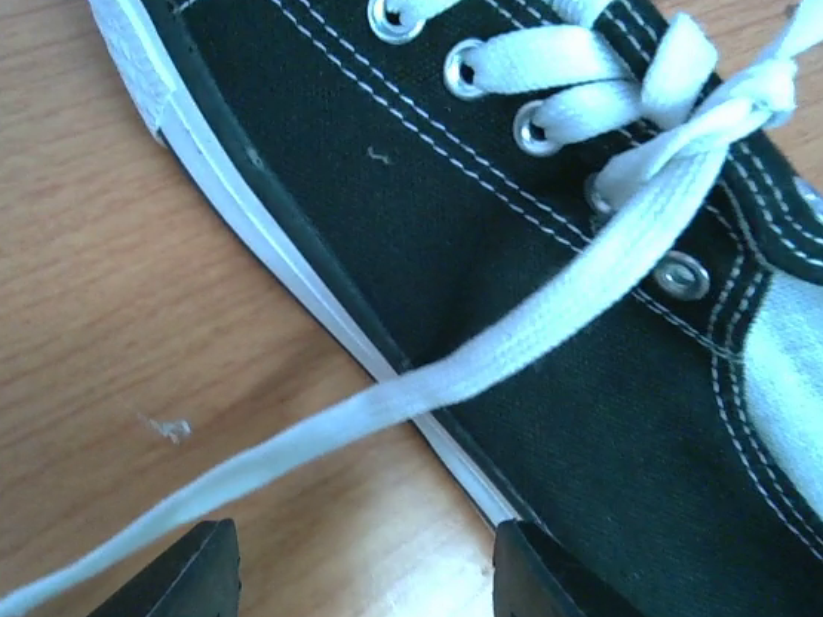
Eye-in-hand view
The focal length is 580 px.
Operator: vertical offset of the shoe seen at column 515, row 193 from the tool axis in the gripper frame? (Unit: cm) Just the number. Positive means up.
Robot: 5.3
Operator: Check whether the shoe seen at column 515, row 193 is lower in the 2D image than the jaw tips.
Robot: no
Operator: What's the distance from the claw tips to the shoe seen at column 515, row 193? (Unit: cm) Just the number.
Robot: 6.9
